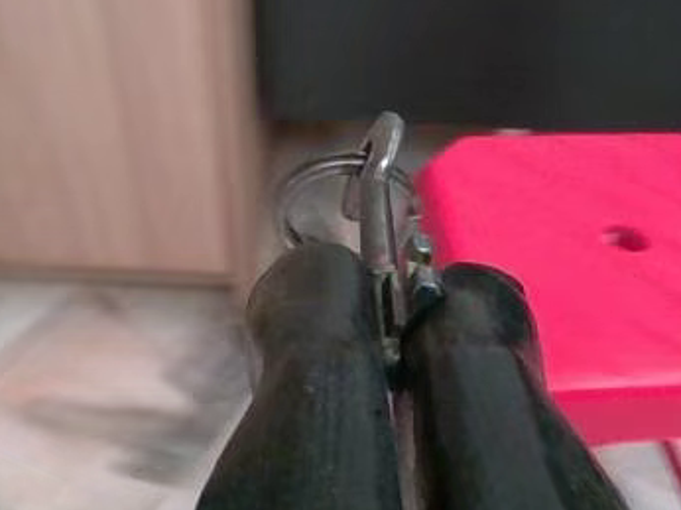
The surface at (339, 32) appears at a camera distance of 94.1 centimetres.
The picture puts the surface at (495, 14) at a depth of 92.1 centimetres.
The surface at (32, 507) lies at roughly 86.4 centimetres from the camera.
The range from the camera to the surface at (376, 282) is 9.6 centimetres.
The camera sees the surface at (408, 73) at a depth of 98.1 centimetres.
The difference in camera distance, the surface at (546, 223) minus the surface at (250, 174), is -45.6 centimetres.
